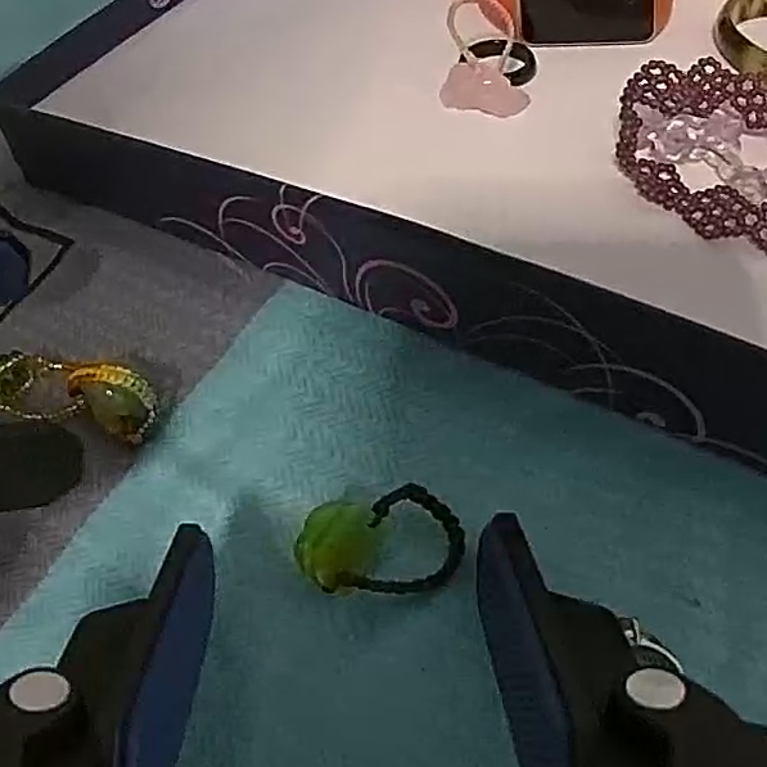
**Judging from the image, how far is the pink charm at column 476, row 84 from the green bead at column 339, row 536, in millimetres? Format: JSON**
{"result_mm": 136}

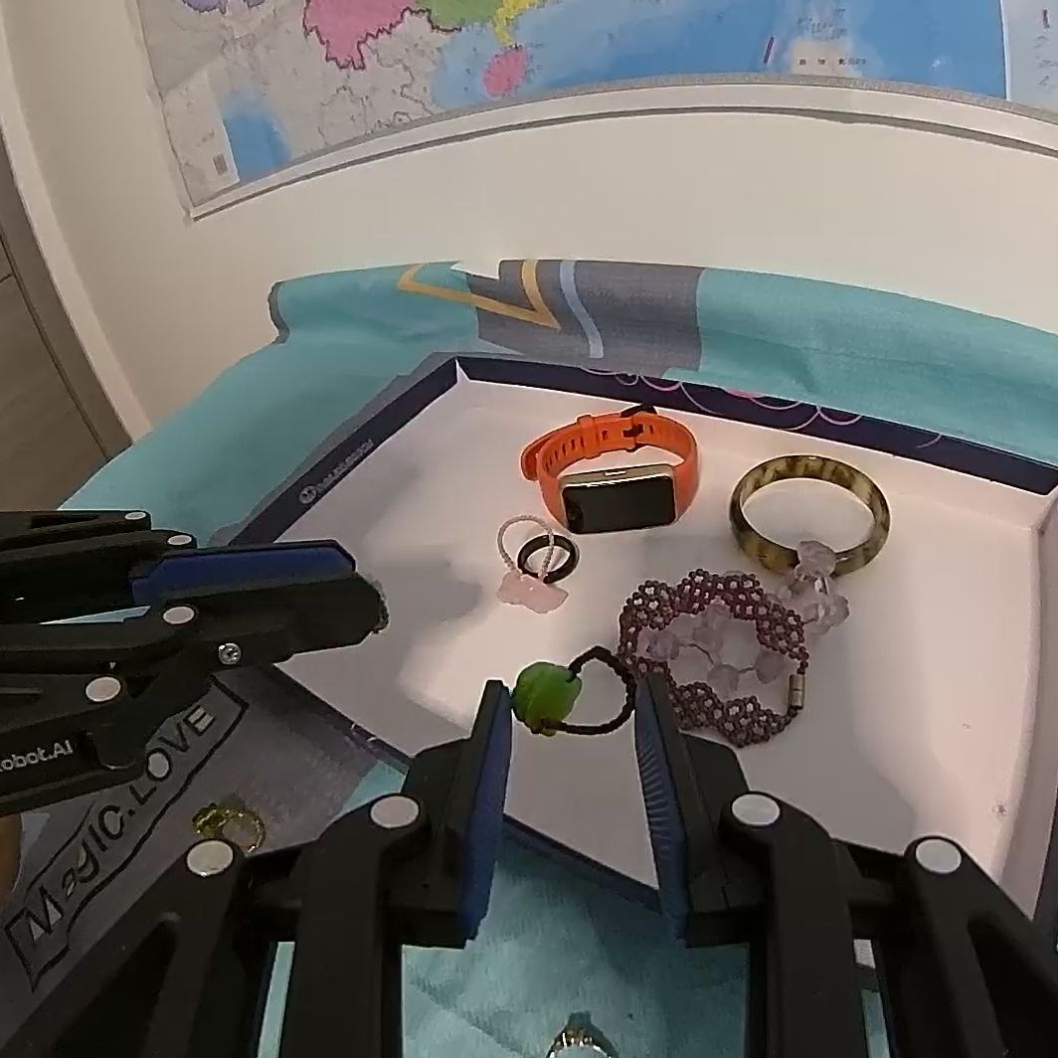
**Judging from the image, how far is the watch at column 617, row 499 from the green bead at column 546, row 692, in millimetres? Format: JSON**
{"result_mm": 112}

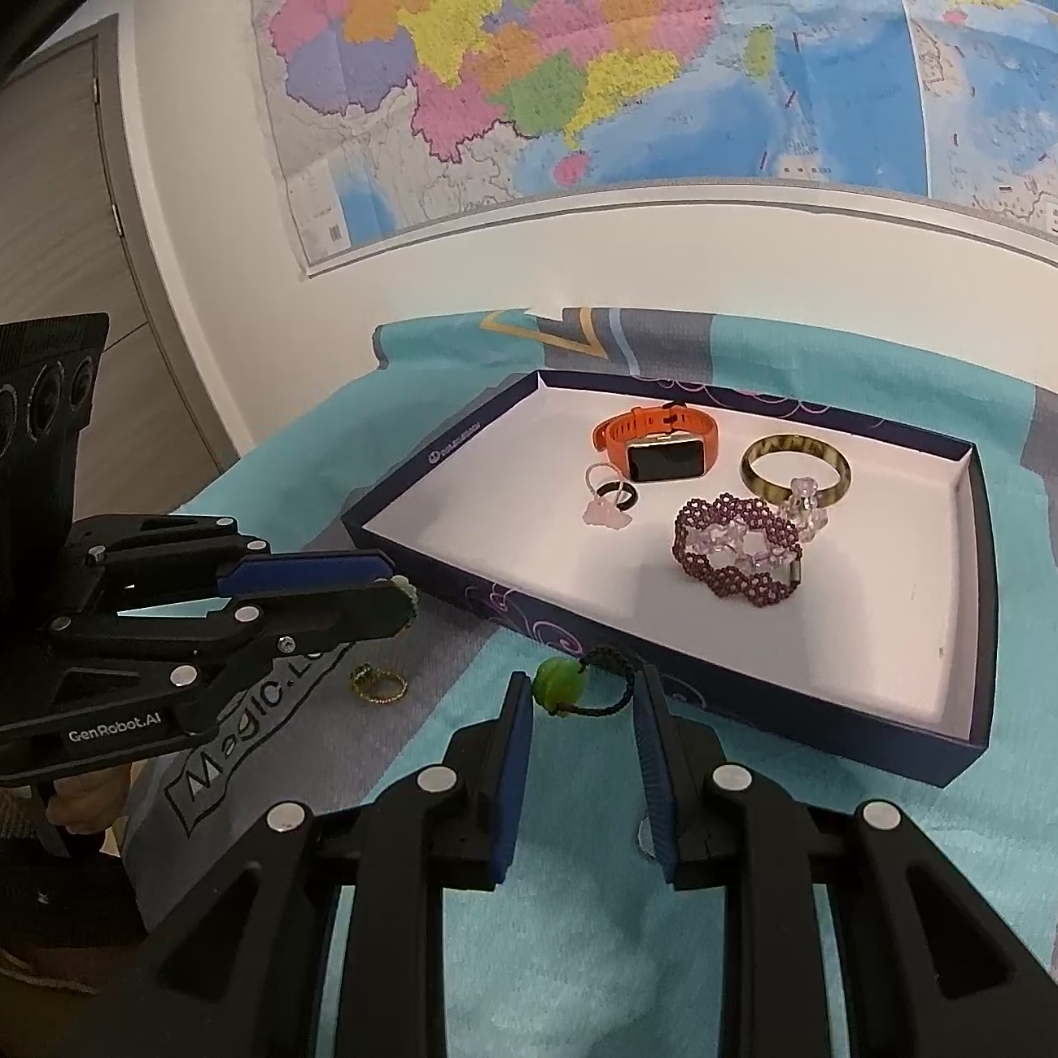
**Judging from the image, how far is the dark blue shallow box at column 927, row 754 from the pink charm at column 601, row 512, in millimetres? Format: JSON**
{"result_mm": 188}

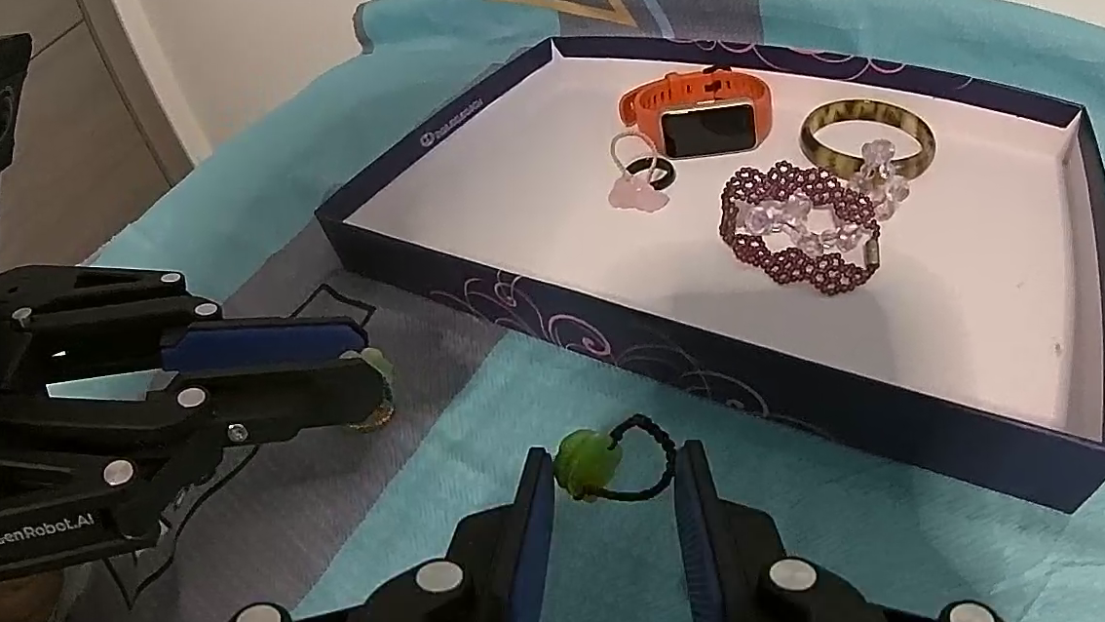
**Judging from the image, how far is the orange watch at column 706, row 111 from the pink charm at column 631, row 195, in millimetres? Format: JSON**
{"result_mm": 49}

